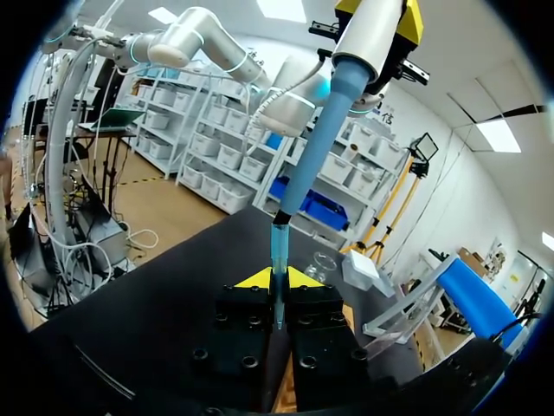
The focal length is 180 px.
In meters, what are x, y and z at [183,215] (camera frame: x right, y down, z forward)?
(-1.022, 0.129, 1.739)

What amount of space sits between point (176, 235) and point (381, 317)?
1.605 meters

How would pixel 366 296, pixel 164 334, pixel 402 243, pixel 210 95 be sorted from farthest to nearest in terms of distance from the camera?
pixel 402 243 > pixel 210 95 > pixel 366 296 > pixel 164 334

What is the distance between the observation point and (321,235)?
2186 mm

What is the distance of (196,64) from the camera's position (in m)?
1.895

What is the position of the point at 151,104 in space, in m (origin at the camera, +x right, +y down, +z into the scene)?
(-2.295, -1.746, 2.272)

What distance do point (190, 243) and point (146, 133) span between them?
328.1 centimetres

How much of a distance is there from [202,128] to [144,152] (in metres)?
1.074

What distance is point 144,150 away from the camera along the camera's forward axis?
2.316 m

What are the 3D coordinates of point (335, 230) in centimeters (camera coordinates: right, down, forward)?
(56.0, 28.4, 179.9)

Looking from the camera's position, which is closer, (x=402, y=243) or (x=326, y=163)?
(x=326, y=163)

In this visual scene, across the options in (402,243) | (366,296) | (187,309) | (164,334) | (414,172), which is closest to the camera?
(164,334)

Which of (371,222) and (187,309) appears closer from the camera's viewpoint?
(187,309)

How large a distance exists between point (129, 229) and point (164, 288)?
1.379m

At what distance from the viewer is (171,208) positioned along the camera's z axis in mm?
1729

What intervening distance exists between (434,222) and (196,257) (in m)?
2.983

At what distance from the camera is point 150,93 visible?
2153 millimetres

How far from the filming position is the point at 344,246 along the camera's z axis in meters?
2.177

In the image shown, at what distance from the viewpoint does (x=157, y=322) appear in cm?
17.5

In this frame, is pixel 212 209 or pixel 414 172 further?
pixel 212 209

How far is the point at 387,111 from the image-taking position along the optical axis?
1.902m

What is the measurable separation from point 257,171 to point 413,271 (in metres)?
2.755

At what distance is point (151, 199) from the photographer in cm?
165.5
